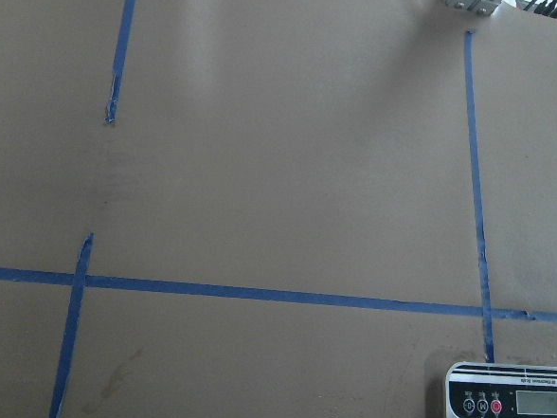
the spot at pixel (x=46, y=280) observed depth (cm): 37.0
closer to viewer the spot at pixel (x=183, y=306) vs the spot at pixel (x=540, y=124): spot at pixel (x=183, y=306)
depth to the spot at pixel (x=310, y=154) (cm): 45.7
